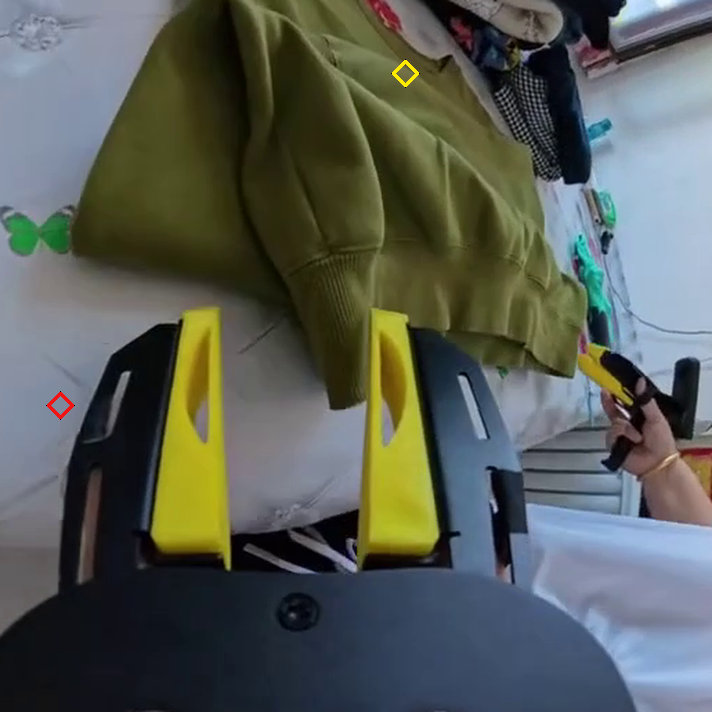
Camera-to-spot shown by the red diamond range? That's 16.0 cm.
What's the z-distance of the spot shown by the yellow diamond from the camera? Around 40.5 cm.
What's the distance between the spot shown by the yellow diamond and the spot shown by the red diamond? Looks like 50.2 cm.
